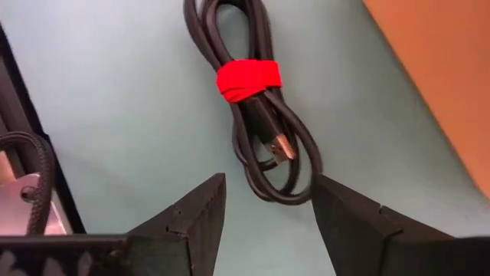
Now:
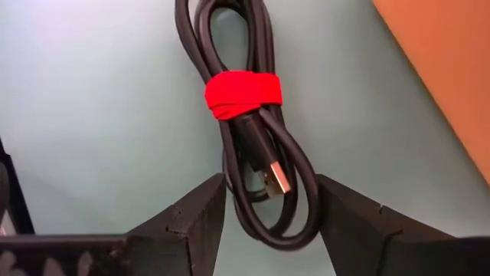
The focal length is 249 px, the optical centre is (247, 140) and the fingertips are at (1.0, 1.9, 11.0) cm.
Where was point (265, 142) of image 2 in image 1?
[271, 119]
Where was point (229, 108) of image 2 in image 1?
[238, 92]
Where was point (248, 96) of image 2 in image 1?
[254, 81]
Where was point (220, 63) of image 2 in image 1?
[227, 53]
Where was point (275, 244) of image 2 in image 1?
[284, 200]
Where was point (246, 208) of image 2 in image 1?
[255, 175]
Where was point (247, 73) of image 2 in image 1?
[252, 61]
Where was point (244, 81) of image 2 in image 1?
[250, 68]
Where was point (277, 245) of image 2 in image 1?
[286, 201]
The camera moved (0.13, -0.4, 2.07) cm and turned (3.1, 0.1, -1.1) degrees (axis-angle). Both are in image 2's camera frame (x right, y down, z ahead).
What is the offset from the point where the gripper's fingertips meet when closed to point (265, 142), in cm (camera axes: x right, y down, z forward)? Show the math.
Same point in image 1: (271, 119)
Lens distortion: small
With the camera's turn undone = (271, 119) rotated by (-3.1, -0.1, 1.1) degrees = (271, 133)
Shift in y = 133 - 142 = -9 px, too small to triangulate
Depth by eye ≈ 9.8 cm
Right of the camera = (x - centre x) * depth / focal length = (265 - 247) * 9.8 / 249 = 0.7 cm
Down from the camera = (y - centre y) * depth / focal length = (142 - 140) * 9.8 / 249 = 0.1 cm
From the fingertips = (right, down, depth) - fingertips = (0.7, 0.1, 9.8) - (1.0, 1.9, 11.0) = (-0.3, -1.8, -1.2) cm
Would the fingertips close on that exact spot? no
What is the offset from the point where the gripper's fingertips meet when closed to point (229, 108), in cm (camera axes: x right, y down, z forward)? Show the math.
Same point in image 1: (238, 92)
Lens distortion: small
With the camera's turn undone = (238, 92) rotated by (-3.1, -0.1, 1.1) degrees = (238, 106)
Shift in x = 238 - 229 = 9 px, too small to triangulate
Depth by eye ≈ 9.8 cm
Right of the camera = (x - centre x) * depth / focal length = (229 - 247) * 9.8 / 249 = -0.7 cm
Down from the camera = (y - centre y) * depth / focal length = (108 - 140) * 9.8 / 249 = -1.3 cm
From the fingertips = (right, down, depth) - fingertips = (-0.7, -1.3, 9.8) - (1.0, 1.9, 11.0) = (-1.7, -3.2, -1.2) cm
Would the fingertips close on that exact spot? no
